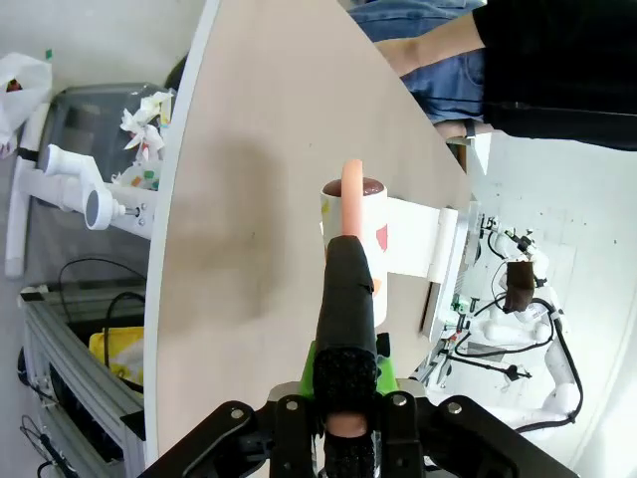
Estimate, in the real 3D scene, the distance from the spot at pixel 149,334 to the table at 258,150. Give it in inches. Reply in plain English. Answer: My estimate is 5.8 in.
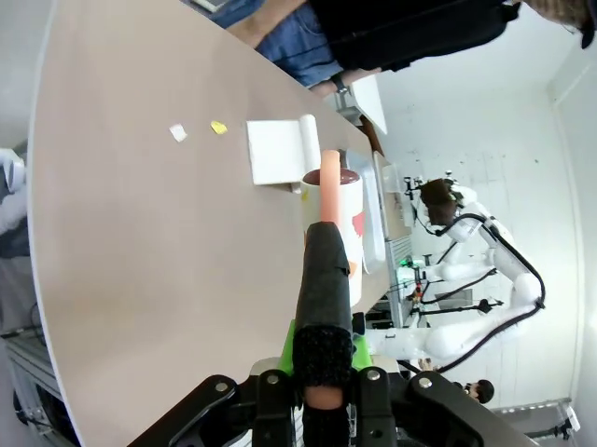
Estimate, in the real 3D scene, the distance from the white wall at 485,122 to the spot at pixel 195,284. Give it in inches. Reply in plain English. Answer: My estimate is 157.7 in.
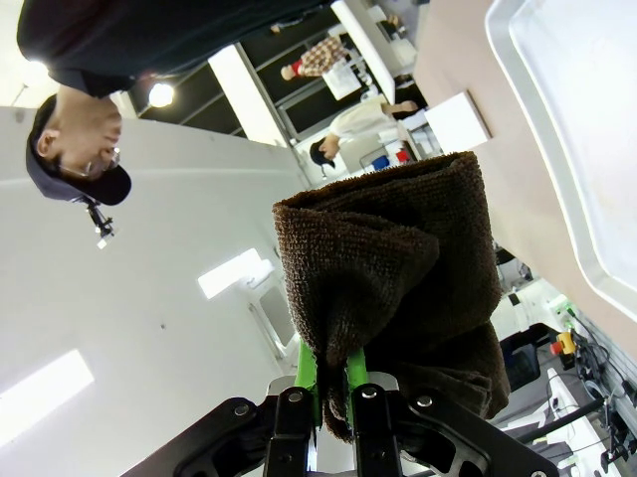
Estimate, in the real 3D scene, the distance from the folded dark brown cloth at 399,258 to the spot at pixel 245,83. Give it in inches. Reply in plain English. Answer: My estimate is 255.6 in.
